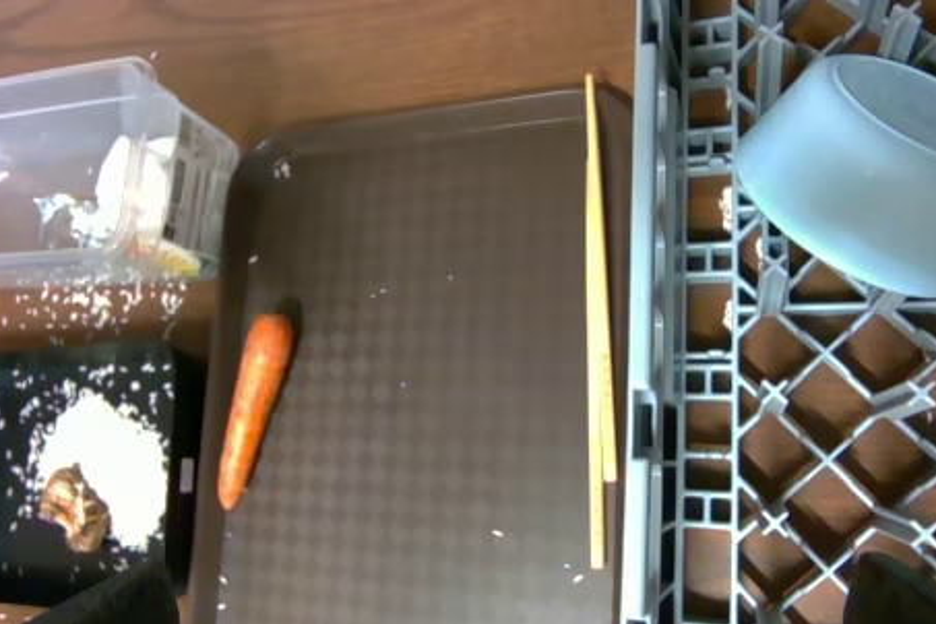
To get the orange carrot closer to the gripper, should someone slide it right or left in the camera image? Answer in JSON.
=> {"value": "right"}
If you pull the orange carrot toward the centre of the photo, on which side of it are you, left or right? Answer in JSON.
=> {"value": "right"}
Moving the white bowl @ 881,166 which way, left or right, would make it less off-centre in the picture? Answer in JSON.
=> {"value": "left"}
